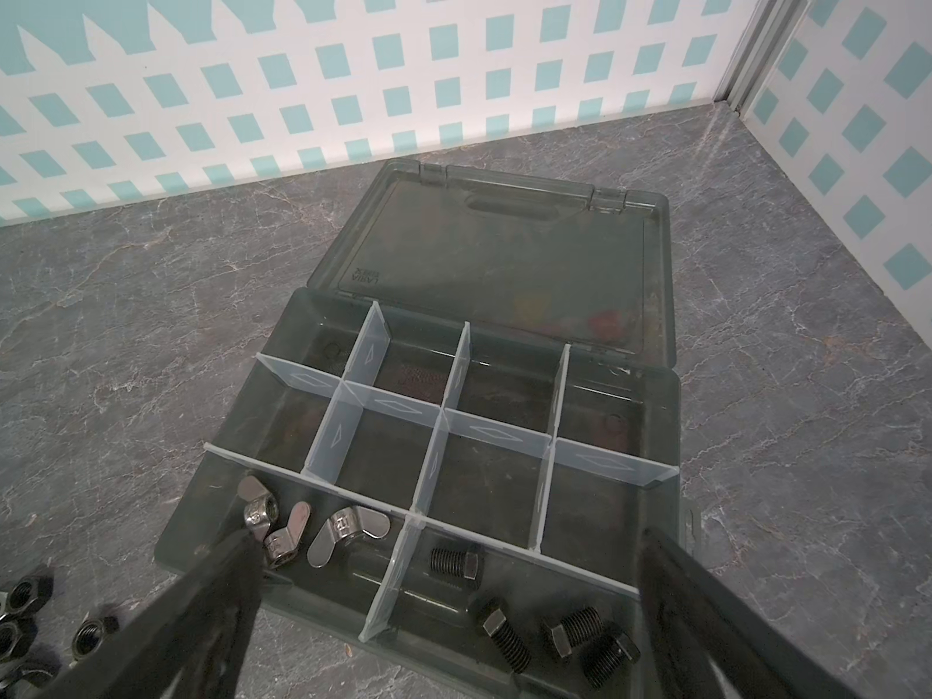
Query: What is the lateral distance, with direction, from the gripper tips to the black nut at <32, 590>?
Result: I'd say 28.8 centimeters to the left.
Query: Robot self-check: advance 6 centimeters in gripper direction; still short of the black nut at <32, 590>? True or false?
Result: true
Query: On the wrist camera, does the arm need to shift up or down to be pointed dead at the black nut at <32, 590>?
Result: Needs to go down.
